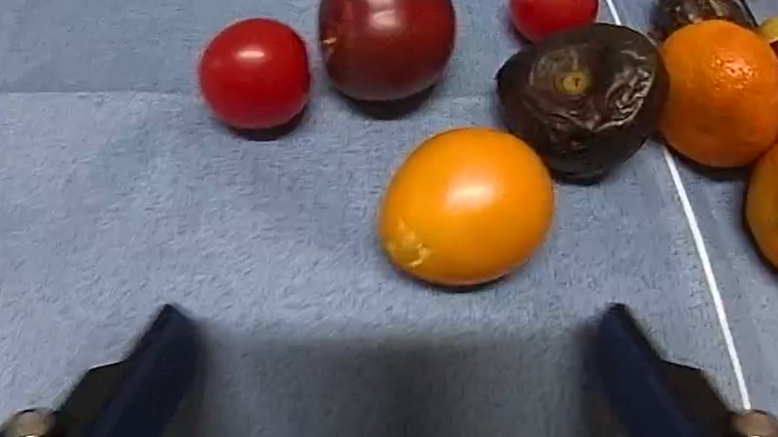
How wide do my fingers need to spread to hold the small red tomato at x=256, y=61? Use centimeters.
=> 2.9 centimetres.
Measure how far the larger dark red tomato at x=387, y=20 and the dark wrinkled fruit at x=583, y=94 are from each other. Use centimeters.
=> 5.3 centimetres.
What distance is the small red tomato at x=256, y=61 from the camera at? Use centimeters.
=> 13.5 centimetres.
